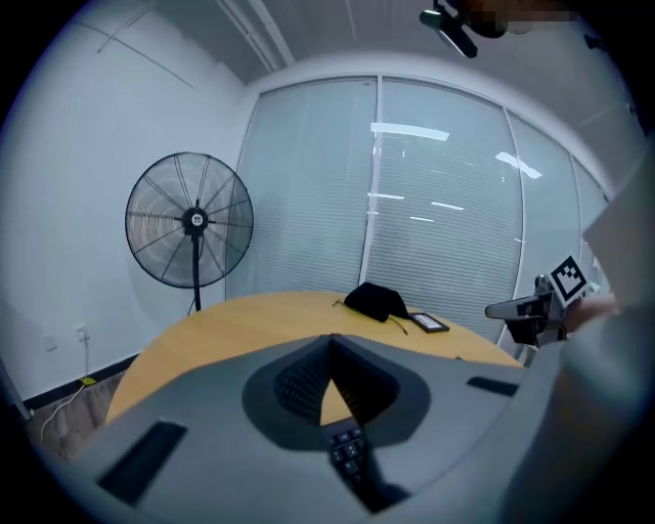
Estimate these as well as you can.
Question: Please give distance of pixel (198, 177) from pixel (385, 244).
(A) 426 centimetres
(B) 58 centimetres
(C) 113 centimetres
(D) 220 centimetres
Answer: C

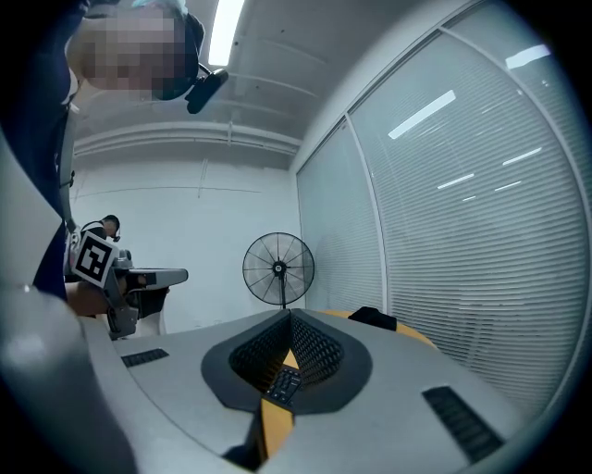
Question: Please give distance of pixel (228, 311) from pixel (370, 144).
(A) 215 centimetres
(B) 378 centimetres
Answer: A

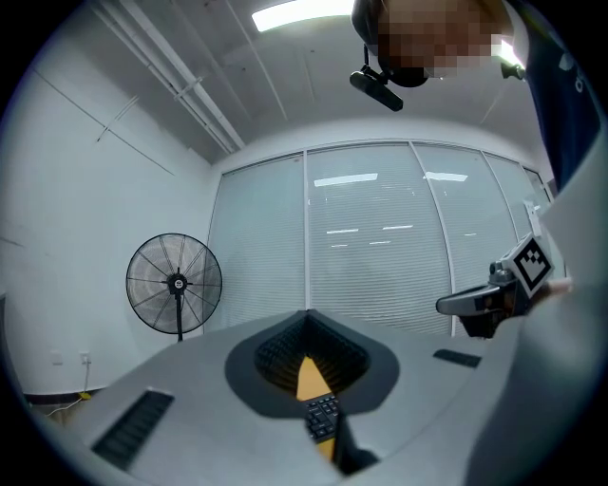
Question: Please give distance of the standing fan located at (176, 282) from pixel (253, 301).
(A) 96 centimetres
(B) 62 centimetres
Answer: B

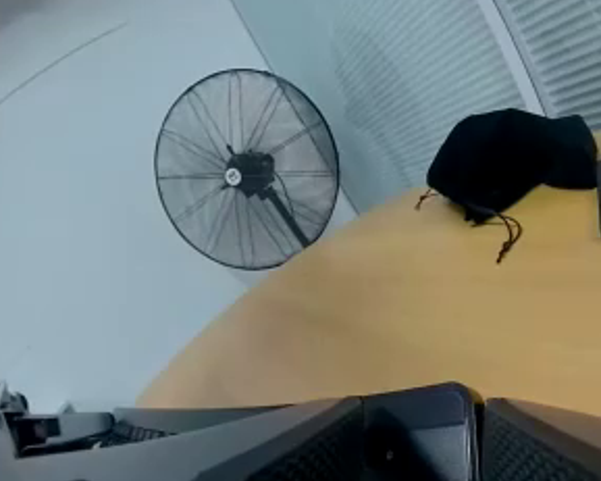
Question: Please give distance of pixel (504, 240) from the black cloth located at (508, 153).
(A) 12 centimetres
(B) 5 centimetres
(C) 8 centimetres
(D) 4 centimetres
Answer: A

